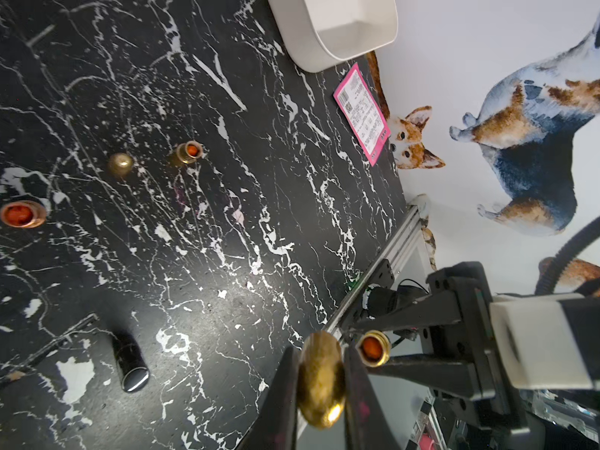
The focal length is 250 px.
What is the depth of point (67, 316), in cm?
23.2
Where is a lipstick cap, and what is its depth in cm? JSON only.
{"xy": [321, 383], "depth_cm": 7.7}
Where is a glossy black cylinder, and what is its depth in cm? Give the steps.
Location: (129, 362)
Opposite edges: (115, 361), (142, 354)
Span in the image = √((142 - 115)² + (361 - 354)²) = 28 px
Actual span ≈ 2.4 cm
Depth = focal length × actual span / span in the image = 250 × 2.4 / 28 = 21.4 cm
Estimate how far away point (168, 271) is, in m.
0.29
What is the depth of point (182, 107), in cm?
29.5
